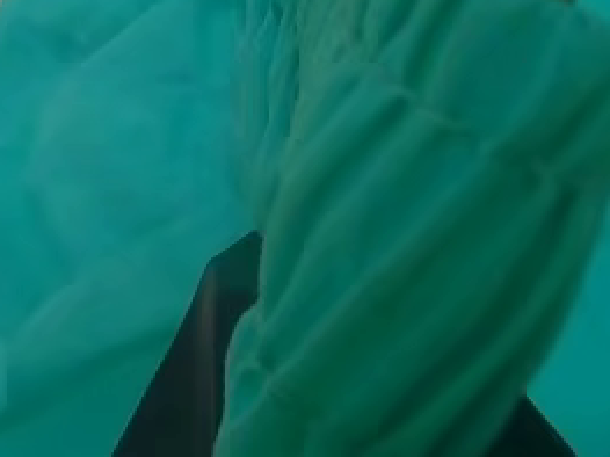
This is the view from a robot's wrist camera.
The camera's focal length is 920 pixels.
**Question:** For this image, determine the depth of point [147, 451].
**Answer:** 6.7 centimetres

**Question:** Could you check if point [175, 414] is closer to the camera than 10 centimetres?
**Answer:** yes

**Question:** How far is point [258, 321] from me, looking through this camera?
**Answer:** 6.8 centimetres

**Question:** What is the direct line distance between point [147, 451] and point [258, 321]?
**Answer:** 1.2 centimetres

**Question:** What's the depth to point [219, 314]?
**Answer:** 7.5 centimetres

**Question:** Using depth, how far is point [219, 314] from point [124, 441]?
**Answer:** 1.3 centimetres

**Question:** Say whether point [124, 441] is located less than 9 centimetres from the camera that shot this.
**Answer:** yes

